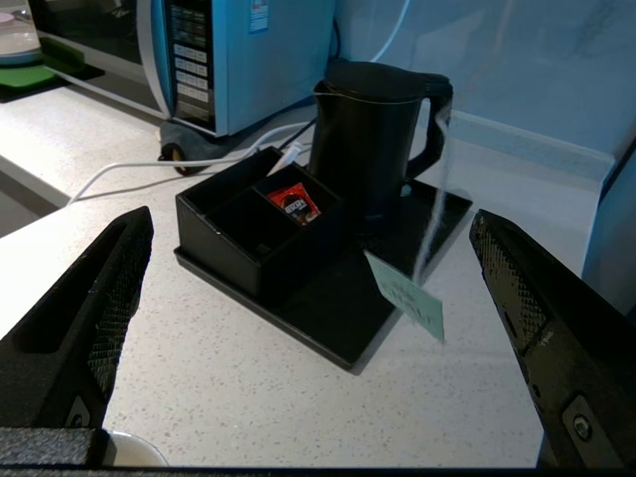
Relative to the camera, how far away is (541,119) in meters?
0.791

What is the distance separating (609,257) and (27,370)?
957mm

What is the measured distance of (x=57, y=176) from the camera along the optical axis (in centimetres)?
61.2

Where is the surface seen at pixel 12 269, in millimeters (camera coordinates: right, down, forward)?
(-351, 35, 458)

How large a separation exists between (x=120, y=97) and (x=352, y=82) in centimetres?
48.8

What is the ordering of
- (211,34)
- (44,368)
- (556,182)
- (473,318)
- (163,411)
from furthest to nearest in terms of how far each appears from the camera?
(556,182), (211,34), (473,318), (163,411), (44,368)

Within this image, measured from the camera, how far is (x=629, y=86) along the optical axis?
2.328 feet

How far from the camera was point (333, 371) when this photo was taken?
409mm

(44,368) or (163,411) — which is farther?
(163,411)

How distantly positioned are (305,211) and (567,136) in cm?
54.3

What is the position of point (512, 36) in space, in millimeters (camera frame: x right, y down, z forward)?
(321, -337, 747)

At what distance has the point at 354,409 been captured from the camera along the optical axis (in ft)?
1.256

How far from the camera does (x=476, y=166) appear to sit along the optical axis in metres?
0.747

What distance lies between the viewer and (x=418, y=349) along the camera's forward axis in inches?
17.40

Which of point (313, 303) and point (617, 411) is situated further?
point (313, 303)

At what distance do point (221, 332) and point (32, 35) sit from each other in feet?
3.189

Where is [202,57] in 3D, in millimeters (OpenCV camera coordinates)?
(-170, -264, 616)

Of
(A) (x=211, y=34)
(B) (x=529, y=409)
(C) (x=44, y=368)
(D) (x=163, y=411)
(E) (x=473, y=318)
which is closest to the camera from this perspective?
(C) (x=44, y=368)

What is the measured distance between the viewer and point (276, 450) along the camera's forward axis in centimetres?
34.8

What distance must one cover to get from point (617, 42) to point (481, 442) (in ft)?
2.117

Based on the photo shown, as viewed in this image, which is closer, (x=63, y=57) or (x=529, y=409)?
(x=529, y=409)

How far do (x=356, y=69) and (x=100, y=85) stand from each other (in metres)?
0.532

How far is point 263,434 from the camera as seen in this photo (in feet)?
1.171
